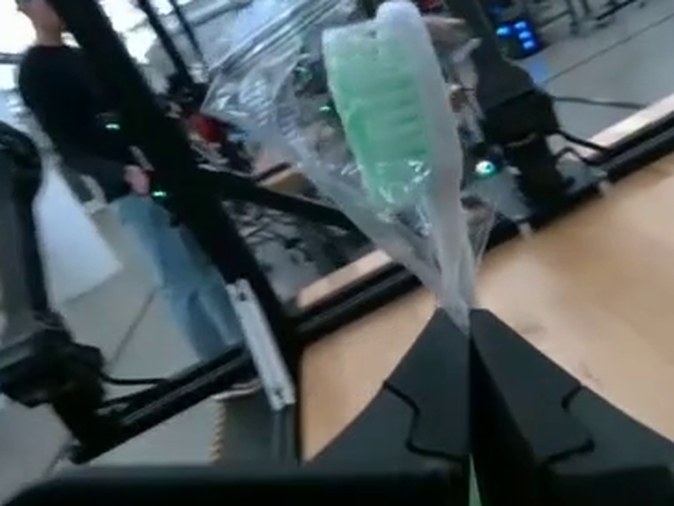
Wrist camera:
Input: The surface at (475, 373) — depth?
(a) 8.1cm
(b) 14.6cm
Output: a
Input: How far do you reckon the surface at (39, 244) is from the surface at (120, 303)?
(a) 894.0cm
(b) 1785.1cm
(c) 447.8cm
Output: c
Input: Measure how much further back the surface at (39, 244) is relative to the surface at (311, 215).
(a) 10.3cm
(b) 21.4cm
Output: a
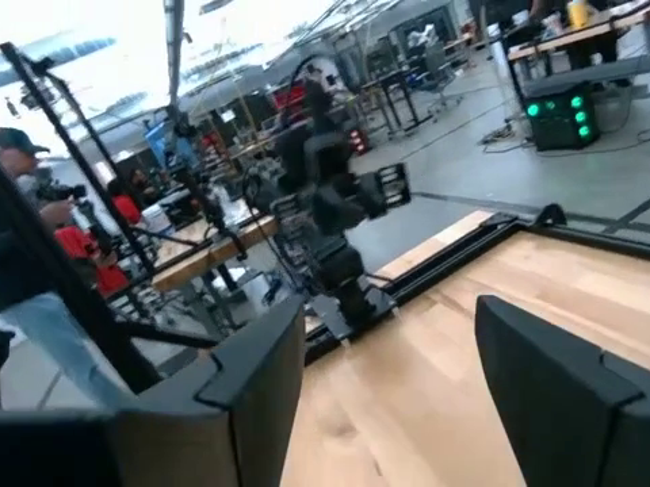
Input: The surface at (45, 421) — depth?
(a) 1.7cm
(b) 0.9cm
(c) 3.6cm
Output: c
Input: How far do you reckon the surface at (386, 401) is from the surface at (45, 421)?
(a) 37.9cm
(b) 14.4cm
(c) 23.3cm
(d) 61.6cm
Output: d
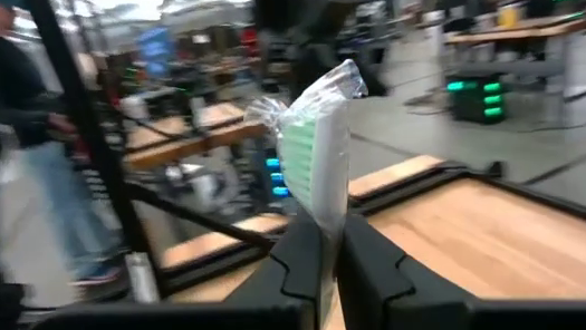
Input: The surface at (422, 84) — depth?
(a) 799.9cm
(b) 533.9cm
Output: b
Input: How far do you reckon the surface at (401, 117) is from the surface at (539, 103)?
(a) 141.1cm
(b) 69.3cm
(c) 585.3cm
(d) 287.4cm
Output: a
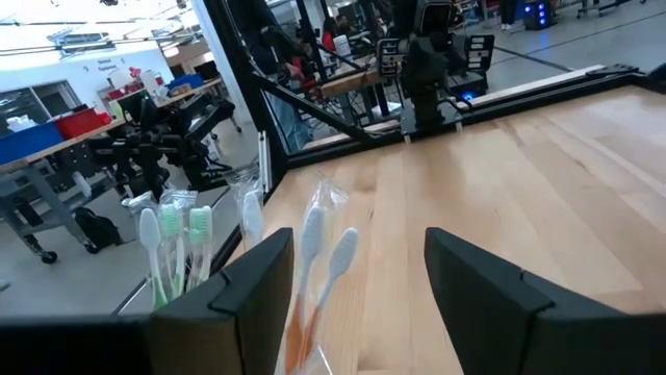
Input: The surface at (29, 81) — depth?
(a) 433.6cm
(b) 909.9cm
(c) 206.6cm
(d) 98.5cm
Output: a
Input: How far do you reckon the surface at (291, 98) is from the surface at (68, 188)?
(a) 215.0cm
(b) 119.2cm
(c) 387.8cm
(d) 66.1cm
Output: c
